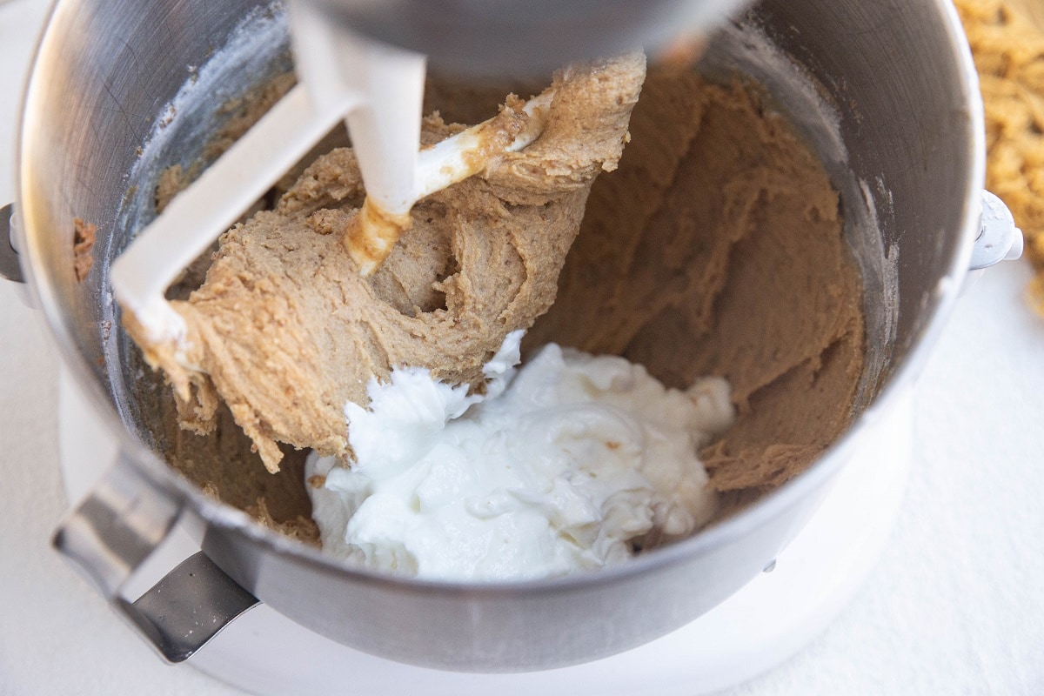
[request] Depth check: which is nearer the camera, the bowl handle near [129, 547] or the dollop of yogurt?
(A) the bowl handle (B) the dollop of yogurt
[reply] (A) the bowl handle
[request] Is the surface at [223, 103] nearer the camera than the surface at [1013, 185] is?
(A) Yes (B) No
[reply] (A) Yes
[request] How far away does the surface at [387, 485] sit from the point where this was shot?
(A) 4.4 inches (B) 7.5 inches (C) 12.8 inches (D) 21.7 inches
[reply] (C) 12.8 inches
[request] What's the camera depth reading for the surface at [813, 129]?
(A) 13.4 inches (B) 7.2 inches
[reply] (A) 13.4 inches
